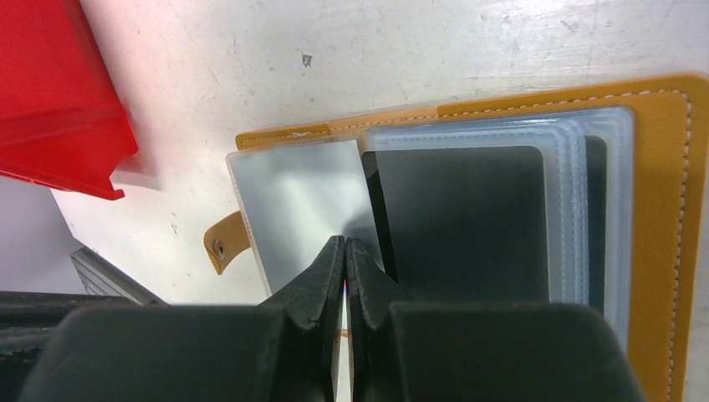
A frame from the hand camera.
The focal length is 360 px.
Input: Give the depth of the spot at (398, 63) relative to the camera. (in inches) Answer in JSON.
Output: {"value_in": 4.4}
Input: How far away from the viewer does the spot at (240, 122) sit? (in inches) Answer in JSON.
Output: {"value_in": 6.8}
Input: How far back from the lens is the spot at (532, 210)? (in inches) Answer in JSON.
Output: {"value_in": 3.5}
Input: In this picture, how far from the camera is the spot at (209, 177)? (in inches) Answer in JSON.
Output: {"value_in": 8.4}
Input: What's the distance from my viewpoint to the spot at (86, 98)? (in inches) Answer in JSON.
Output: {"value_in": 9.1}
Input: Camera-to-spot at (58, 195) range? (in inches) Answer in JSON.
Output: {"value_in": 19.3}
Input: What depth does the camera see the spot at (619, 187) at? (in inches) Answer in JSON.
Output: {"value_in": 3.2}
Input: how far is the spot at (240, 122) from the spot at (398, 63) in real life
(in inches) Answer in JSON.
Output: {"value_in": 3.6}
